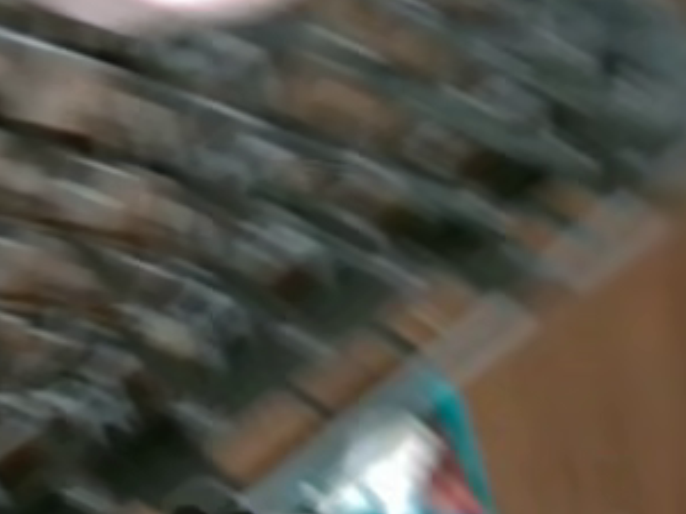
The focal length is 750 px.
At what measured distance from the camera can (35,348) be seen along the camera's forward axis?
0.312 metres

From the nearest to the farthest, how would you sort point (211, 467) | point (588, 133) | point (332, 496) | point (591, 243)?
1. point (211, 467)
2. point (591, 243)
3. point (588, 133)
4. point (332, 496)

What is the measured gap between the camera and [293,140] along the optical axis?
0.359 metres

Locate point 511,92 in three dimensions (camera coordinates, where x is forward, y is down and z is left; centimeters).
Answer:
(41.7, -8.7, -8.6)

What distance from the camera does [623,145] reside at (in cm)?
43.6

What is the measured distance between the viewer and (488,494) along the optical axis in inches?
25.07

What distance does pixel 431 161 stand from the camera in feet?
1.342

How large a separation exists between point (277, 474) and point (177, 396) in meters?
0.070

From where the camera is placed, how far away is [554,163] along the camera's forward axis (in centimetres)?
42.9

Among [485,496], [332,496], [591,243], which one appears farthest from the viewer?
[485,496]

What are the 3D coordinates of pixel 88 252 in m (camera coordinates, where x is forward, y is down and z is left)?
(0.314, -0.002, 0.112)

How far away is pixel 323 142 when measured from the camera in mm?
369

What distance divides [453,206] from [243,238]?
0.119 metres

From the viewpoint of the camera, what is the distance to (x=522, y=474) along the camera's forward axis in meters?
0.661

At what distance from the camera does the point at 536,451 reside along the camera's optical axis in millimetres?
659

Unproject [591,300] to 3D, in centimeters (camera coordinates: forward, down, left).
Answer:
(62.0, 3.5, -18.9)

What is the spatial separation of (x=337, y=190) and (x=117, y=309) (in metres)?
0.127

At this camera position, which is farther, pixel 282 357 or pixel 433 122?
pixel 433 122

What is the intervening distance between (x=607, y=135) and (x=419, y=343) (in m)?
0.168

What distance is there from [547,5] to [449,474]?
0.323 m

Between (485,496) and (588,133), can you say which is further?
(485,496)

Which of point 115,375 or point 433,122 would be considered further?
point 433,122
